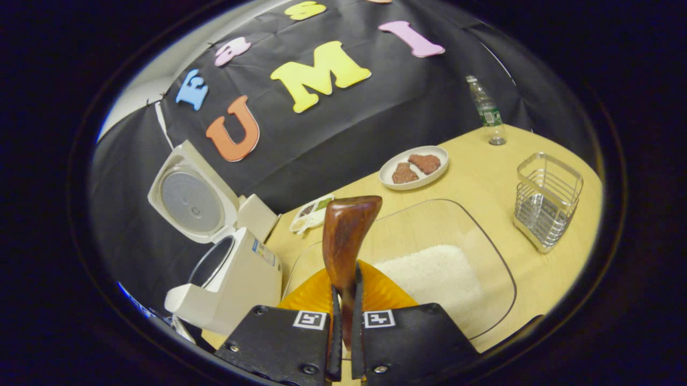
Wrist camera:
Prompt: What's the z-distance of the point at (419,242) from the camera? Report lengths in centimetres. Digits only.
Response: 26.5

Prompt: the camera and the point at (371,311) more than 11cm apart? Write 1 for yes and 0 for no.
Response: 0

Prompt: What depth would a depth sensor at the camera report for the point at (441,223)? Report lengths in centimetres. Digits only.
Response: 27.2

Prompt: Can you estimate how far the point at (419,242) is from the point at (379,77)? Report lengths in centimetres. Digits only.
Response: 64.6

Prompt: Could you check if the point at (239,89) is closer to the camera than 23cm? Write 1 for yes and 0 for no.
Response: 0

